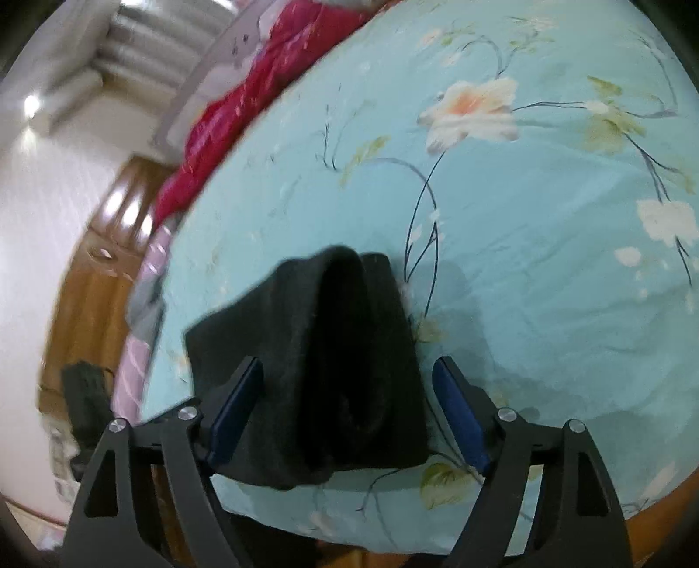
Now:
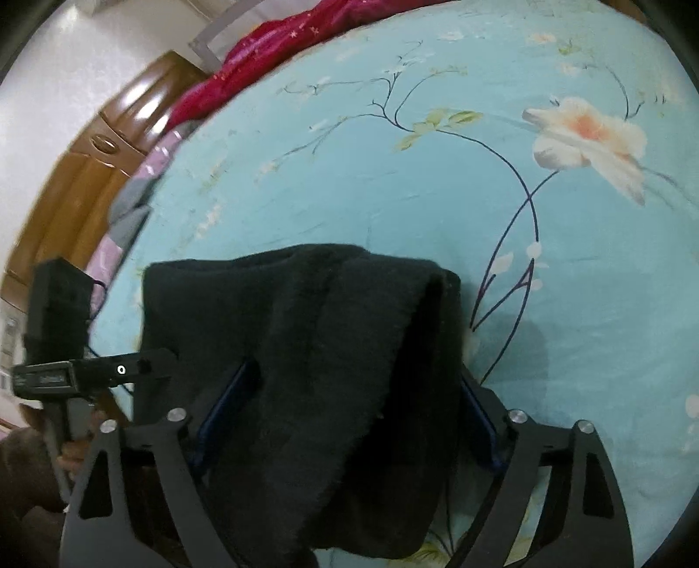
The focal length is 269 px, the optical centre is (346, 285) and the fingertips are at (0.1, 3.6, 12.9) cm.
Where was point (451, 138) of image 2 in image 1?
[371, 164]
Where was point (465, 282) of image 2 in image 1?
[394, 257]
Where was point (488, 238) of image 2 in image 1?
[404, 222]
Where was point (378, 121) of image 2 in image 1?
[322, 171]
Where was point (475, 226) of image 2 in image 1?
[395, 219]
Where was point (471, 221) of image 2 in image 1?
[392, 217]
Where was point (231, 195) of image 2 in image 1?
[233, 268]
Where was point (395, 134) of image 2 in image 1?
[335, 178]
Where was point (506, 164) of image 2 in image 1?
[409, 167]
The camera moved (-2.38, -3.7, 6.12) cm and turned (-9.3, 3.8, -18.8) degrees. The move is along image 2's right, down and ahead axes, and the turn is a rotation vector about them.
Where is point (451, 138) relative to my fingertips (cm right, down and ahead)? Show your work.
Match in image 1: (371, 164)
Lens distortion: too large to triangulate
Depth by eye ≈ 15.7 cm
Right of the camera ≈ 7.3 cm
Down from the camera ≈ -10.3 cm
From the fingertips = (right, down, depth) - fingertips = (7.3, -10.3, 15.7) - (0.1, 3.6, 12.9) = (7.2, -13.9, 2.8) cm
Between the fingers? no
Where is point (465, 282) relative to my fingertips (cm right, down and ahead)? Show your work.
Match in image 1: (394, 257)
Lens distortion: too large to triangulate
Depth by eye ≈ 11.8 cm
Right of the camera ≈ 5.6 cm
Down from the camera ≈ -0.2 cm
From the fingertips = (right, down, depth) - fingertips = (5.6, -0.2, 11.8) - (0.1, 3.6, 12.9) = (5.5, -3.8, -1.1) cm
Between the fingers? no
